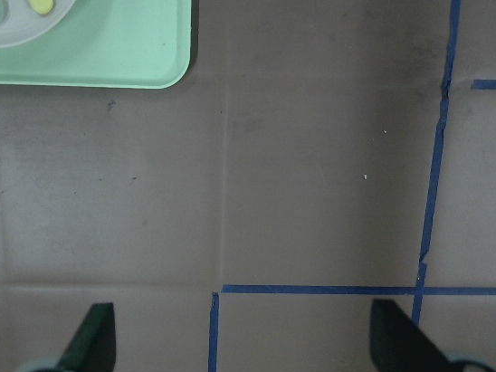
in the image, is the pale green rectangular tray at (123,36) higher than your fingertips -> Yes.
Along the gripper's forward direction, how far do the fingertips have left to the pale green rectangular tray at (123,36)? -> Around 28.1 cm to go.
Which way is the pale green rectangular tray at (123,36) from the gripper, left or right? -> It's left for the pale green rectangular tray at (123,36).
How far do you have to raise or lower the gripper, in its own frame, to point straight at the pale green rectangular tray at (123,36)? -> The pale green rectangular tray at (123,36) is 15.5 cm up.
